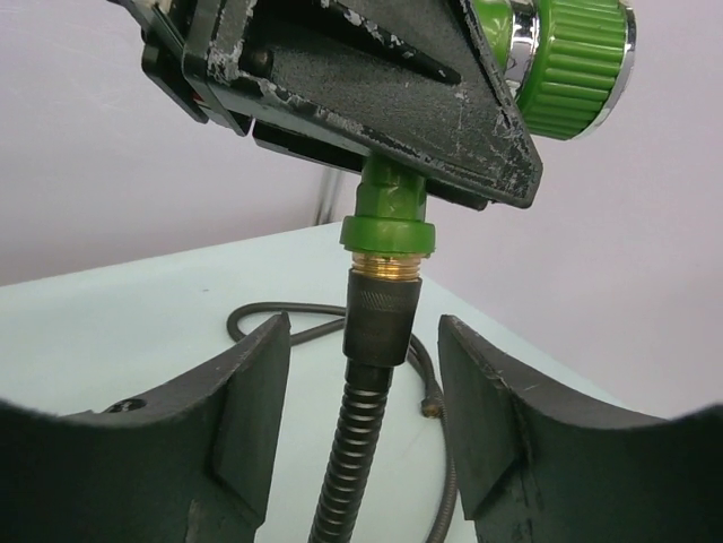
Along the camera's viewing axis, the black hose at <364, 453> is 13.3 cm out.
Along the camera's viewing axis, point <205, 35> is 8.9 cm out.
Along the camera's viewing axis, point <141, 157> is 61.2 cm out.
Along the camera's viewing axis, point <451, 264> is 77.8 cm out.
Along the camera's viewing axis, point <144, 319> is 52.6 cm out.
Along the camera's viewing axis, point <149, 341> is 50.0 cm out.
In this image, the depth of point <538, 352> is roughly 69.6 cm.
